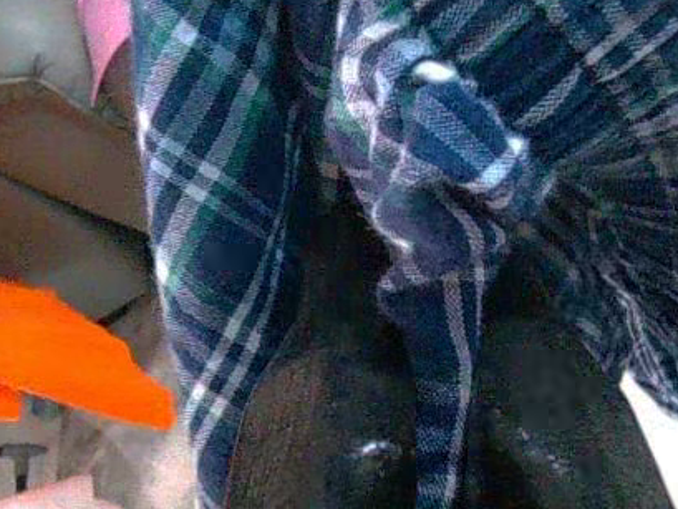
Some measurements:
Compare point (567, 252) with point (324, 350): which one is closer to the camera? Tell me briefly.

That would be point (324, 350).

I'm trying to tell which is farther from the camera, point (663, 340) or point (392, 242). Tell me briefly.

Looks like point (663, 340).

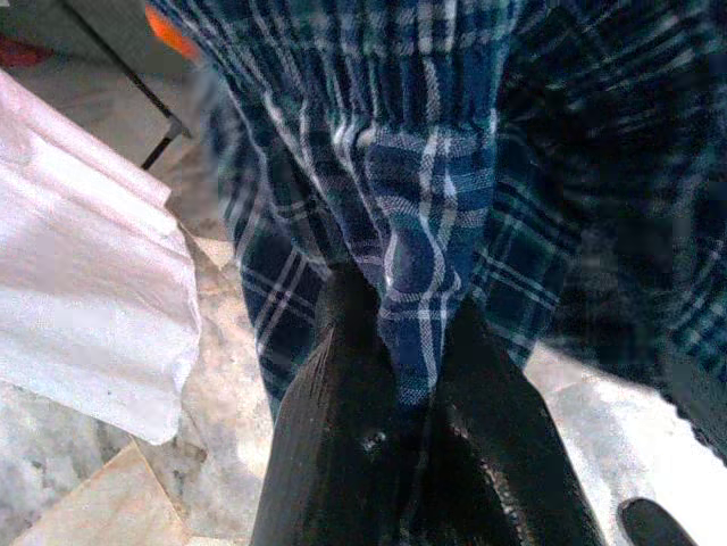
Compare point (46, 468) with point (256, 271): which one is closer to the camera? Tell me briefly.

That would be point (256, 271).

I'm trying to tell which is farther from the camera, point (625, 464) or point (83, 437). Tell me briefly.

Looks like point (83, 437).

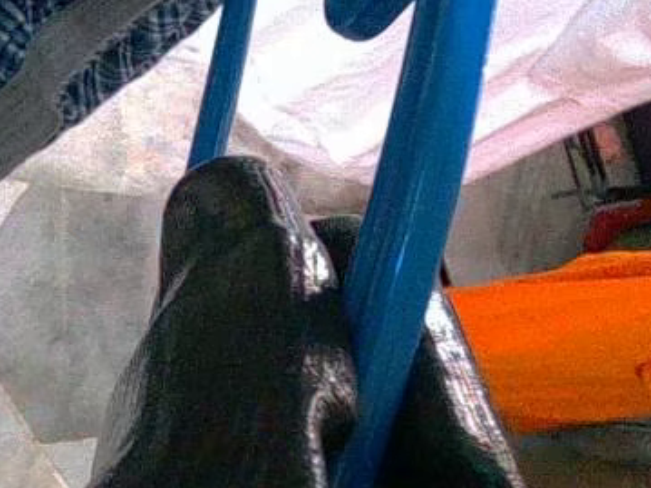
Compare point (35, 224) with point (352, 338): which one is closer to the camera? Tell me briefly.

That would be point (352, 338).

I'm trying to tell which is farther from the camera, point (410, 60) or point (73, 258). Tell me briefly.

Looks like point (73, 258).

